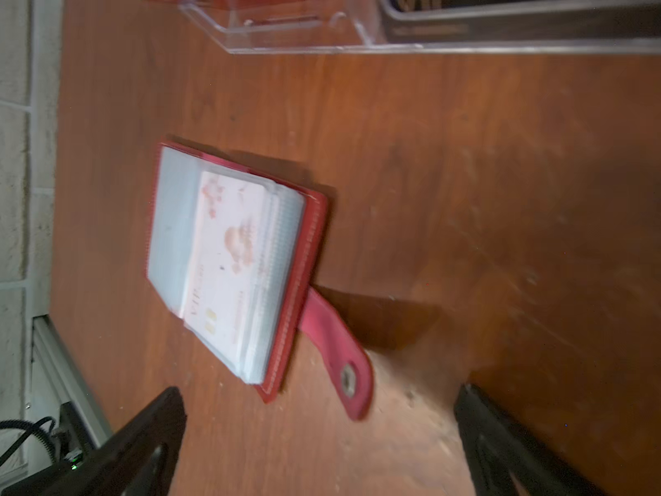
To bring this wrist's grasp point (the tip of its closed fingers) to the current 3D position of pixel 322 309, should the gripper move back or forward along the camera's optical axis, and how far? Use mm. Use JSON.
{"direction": "forward", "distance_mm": 25}

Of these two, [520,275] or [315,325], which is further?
[315,325]

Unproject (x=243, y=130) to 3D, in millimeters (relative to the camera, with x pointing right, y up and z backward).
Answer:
(-52, 65, -162)

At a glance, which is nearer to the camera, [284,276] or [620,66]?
[620,66]

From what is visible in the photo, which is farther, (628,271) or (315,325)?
(315,325)

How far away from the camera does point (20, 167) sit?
0.411m

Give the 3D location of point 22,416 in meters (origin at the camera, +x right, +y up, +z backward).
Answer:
(-0.565, -0.289, -0.493)

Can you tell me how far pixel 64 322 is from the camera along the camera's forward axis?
392mm

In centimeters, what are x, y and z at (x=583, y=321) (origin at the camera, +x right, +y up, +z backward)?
(7.2, -1.9, -8.3)

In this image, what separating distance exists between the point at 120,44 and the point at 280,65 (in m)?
0.232

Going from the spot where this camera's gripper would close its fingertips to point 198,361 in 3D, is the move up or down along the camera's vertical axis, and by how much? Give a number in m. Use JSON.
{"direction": "down", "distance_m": 0.027}

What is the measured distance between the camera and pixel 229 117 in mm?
168

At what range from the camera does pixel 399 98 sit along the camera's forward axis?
4.30 inches

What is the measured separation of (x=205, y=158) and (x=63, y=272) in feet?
1.265

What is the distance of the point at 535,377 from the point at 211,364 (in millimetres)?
177

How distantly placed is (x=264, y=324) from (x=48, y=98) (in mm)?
562

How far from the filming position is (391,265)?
0.113 meters

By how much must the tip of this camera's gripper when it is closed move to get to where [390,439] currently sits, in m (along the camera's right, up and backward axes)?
(0.029, -0.024, -0.021)

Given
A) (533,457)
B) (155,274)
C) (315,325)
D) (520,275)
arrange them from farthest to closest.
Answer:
1. (155,274)
2. (315,325)
3. (520,275)
4. (533,457)

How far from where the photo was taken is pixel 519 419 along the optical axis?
0.303ft

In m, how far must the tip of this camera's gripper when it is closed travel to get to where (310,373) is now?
0.044

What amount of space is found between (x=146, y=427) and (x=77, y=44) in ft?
1.524

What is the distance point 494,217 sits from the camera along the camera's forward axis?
0.307 ft

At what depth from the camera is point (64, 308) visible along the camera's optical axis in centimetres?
39.1

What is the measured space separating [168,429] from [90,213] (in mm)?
340

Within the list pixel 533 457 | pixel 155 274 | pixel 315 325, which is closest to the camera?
pixel 533 457

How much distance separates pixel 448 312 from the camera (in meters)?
0.102
